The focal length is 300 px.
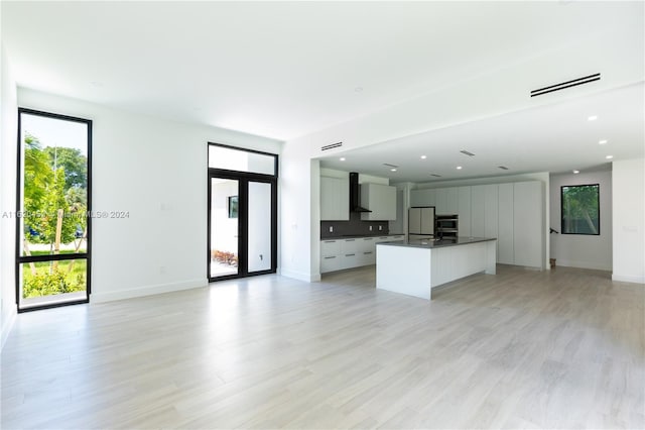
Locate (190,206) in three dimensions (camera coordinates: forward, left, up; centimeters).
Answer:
(564, 246, 16)

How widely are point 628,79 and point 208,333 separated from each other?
486 cm

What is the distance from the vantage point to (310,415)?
200 centimetres

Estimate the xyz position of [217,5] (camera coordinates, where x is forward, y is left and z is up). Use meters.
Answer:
(2.48, 0.87, 1.72)

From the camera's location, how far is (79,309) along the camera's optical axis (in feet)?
14.2

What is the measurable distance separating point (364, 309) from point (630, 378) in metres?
2.68

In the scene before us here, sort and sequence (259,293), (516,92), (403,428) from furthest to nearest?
(259,293) > (516,92) > (403,428)

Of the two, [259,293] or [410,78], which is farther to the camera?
[259,293]

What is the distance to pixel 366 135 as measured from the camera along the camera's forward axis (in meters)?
5.06

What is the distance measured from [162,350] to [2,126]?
2.88 metres

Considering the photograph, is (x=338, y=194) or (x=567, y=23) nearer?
(x=567, y=23)

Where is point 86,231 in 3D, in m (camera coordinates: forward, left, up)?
(4.62, 3.62, -0.25)

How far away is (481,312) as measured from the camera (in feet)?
13.8

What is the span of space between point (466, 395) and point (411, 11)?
3.07m

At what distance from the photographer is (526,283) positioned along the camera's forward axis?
613cm

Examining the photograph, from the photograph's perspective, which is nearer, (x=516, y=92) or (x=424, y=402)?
(x=424, y=402)

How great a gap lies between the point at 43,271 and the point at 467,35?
20.1 feet

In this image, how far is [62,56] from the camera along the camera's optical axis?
3283 millimetres

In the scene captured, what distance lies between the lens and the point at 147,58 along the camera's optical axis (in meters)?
3.29

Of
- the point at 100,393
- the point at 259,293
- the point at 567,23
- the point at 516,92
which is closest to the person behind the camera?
the point at 100,393

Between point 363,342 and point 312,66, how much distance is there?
3.10 meters

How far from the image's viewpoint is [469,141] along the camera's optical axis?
4891 mm

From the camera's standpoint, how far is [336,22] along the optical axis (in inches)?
106
